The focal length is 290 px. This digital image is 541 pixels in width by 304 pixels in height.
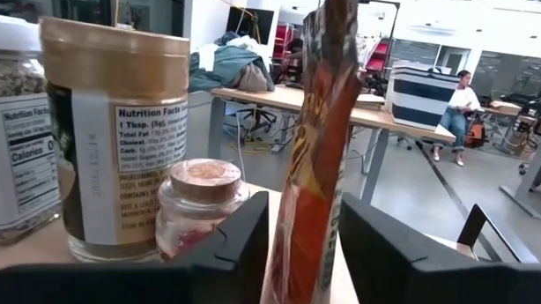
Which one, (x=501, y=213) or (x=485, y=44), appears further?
(x=485, y=44)

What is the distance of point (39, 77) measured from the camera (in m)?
0.141

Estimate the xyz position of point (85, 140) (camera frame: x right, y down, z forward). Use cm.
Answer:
(-7.2, -0.4, 11.3)

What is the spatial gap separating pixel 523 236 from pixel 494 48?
119.06 inches

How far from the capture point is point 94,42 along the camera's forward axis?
0.102 meters

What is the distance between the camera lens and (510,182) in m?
3.361

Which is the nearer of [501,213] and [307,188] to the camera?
[307,188]

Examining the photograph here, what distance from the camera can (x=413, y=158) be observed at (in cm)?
369.8

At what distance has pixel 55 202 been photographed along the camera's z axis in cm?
16.4

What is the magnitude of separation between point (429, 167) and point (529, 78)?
1.932 m

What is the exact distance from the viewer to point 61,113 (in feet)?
0.369

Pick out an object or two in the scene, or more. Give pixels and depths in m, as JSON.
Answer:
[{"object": "orange-brown packet", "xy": [311, 127], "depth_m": 0.073}, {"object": "tan-lidded jar", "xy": [114, 135], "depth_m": 0.114}, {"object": "tiny cork-topped jar", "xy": [198, 211], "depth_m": 0.112}]

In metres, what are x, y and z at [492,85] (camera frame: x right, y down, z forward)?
(3.154, -0.941, 3.954)

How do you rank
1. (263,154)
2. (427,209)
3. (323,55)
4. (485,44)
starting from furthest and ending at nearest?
(485,44) → (263,154) → (427,209) → (323,55)

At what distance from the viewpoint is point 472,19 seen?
13.215ft

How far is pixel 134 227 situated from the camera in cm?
13.3

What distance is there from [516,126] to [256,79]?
3.398 meters

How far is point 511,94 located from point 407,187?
2255 mm
